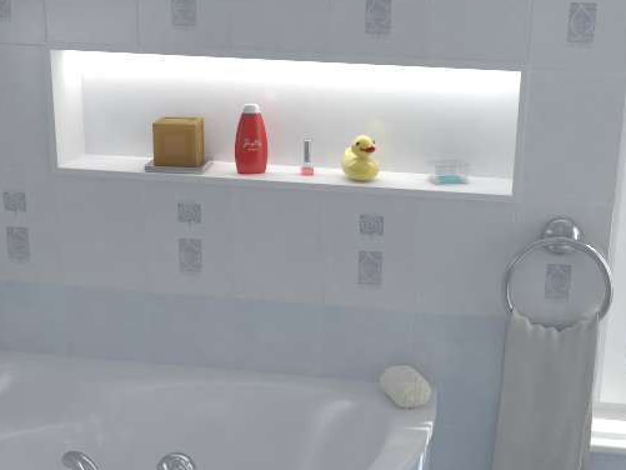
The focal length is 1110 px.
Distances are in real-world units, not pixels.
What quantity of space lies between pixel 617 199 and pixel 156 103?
52.2 inches

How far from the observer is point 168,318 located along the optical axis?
3.17 m

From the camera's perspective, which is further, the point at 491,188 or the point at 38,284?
the point at 38,284

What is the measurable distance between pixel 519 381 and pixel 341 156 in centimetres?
80

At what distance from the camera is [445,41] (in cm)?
283

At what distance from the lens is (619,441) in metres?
3.00

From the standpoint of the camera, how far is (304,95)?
3.13 metres

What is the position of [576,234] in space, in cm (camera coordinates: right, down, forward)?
(69, 0, 287)

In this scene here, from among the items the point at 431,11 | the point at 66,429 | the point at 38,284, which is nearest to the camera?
the point at 431,11

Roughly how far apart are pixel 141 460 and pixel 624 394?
4.56ft

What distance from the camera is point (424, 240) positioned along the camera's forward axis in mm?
2969

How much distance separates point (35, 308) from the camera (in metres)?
3.25

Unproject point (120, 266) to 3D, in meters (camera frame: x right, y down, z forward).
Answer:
(-0.54, 0.09, 3.16)

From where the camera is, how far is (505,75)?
3.01 metres

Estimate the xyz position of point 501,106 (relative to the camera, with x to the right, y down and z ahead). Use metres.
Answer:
(0.51, -0.35, 3.03)

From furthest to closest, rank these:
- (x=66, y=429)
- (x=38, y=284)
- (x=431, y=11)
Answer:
1. (x=38, y=284)
2. (x=66, y=429)
3. (x=431, y=11)

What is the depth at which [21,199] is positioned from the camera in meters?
3.17

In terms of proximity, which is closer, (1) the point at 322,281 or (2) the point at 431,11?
(2) the point at 431,11

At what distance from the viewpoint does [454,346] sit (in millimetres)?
3030

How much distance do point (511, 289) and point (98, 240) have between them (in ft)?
3.81

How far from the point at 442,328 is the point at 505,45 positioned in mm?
770

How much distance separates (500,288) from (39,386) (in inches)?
52.4
